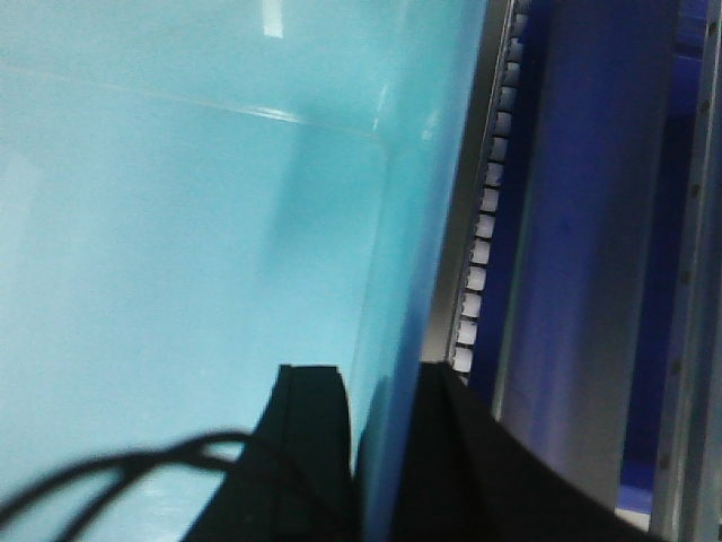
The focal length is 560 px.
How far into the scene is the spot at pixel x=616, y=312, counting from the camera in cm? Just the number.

18.1

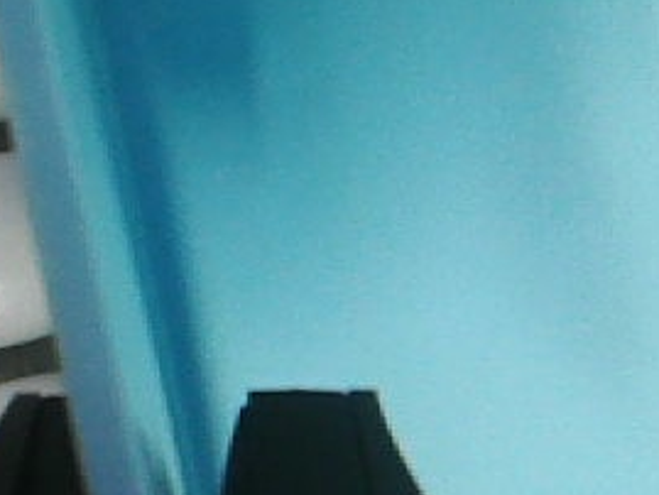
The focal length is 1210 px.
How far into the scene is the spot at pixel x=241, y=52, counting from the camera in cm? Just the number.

21.5

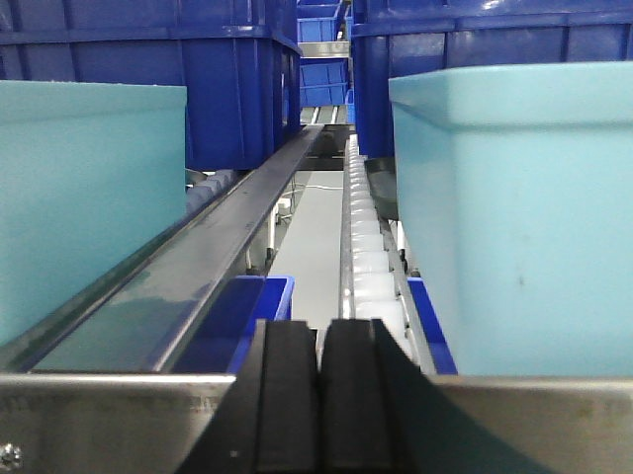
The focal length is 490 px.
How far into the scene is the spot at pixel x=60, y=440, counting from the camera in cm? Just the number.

17.0

